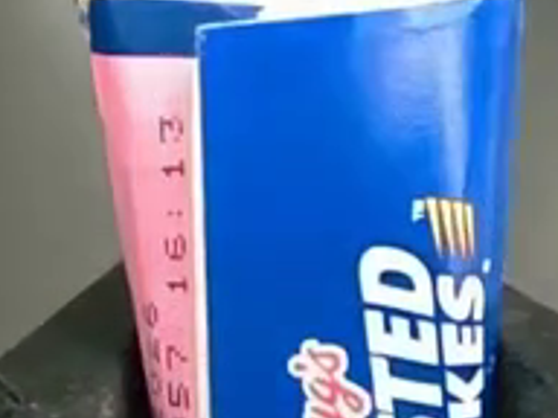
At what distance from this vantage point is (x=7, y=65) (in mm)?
274

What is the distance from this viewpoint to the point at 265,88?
6.7cm

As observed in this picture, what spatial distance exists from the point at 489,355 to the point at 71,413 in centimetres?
3.3

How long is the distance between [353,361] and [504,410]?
0.018 m

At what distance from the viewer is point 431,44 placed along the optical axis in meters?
0.067

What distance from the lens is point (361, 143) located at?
0.224ft

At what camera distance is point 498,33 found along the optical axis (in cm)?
6.9

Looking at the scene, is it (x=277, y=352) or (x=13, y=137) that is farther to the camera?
(x=13, y=137)

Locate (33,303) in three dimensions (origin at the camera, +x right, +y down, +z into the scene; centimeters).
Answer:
(-7.5, 2.8, 28.5)

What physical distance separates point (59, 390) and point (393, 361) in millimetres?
26

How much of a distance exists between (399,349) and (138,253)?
21 mm

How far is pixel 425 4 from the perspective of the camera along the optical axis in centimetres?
6.6

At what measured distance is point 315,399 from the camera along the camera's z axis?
74 millimetres

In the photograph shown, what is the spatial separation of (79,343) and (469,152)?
0.037 meters

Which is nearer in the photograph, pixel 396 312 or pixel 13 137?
pixel 396 312

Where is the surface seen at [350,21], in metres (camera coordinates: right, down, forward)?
(0.005, -0.013, 0.066)

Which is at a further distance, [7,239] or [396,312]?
[7,239]

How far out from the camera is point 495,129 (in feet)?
0.234

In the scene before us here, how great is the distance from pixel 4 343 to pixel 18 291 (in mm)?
17

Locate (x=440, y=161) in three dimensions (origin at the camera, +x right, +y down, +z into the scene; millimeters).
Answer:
(12, -4, 69)

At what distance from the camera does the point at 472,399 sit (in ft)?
0.246
